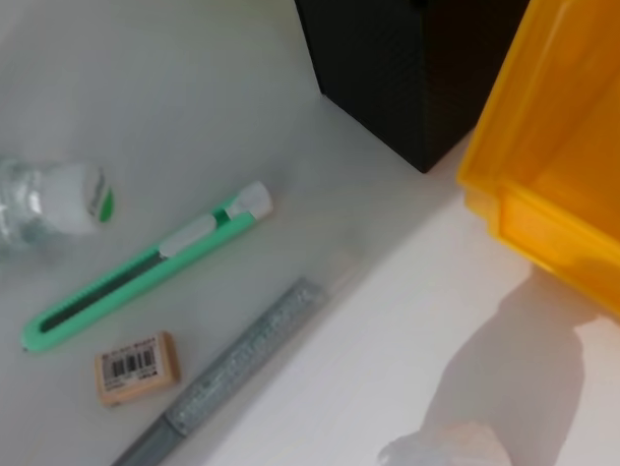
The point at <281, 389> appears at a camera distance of 251 mm.
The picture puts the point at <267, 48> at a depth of 321 mm.
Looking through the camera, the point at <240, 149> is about 301 mm away.
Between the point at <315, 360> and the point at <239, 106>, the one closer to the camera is the point at <315, 360>.
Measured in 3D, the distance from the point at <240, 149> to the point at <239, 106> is 25 mm.
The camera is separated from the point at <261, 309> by 266 mm.
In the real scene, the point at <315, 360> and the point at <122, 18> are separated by 223 mm, point to point.
